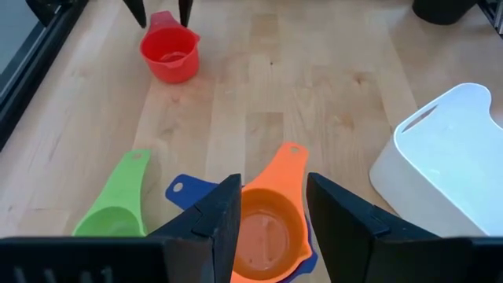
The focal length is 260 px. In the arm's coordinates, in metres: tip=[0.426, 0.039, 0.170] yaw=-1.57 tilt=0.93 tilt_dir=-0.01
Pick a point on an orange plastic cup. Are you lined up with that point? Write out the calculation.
Orange plastic cup: pixel (267, 232)
Spot straight below the gripper: (264, 256)
Offset right in the picture ≈ 0.003 m
Offset up in the picture ≈ 0.022 m
Picture right, in the arm's axes = (cos(yaw), sin(yaw)) = (cos(-1.57), sin(-1.57)) = (0.001, -1.000)
Picture up, in the arm's axes = (-sin(yaw), cos(yaw)) = (1.000, 0.001)
Move = offset right × picture right + offset up × picture up = 0.003 × (0.001, -1.000) + 0.022 × (1.000, 0.001) = (0.022, -0.003) m
New position = tip + move = (0.426, 0.039) + (0.022, -0.003) = (0.448, 0.036) m
Distance to move = √(0.022² + (-0.003)²) = 0.022 m
Lined up (within 0.02 m)? 0.022 ≥ 0.02, so no
